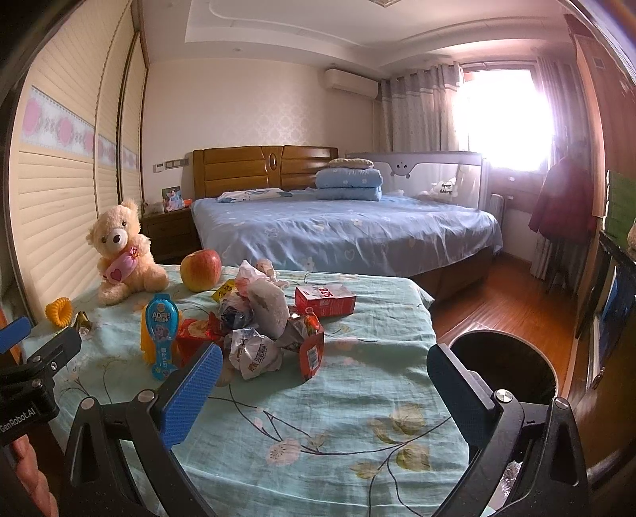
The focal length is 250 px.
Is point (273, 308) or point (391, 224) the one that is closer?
point (273, 308)

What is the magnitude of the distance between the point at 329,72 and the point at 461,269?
8.656ft

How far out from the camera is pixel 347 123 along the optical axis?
8.569 ft

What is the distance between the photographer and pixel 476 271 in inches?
51.64

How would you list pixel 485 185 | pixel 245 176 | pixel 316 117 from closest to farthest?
pixel 485 185
pixel 245 176
pixel 316 117

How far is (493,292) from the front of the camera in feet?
4.38

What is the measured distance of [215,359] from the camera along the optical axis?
9.4 centimetres

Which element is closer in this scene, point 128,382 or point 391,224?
point 128,382

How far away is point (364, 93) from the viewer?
2.43m

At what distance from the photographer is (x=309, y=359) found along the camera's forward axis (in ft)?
0.78

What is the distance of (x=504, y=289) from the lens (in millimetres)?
1363

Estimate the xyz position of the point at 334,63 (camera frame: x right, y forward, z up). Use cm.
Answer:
(13.3, 207.0, 243.7)

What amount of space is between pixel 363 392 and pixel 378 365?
44 millimetres

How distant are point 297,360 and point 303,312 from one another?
79 millimetres

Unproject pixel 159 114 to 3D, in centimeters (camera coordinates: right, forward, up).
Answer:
(-154.6, 156.1, 150.9)

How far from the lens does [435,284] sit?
41.58 inches

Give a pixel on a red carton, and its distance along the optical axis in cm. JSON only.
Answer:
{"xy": [326, 300], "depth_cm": 33.4}

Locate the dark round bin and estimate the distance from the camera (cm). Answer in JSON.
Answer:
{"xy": [505, 374], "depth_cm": 30.2}

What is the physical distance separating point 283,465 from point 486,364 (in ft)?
1.15
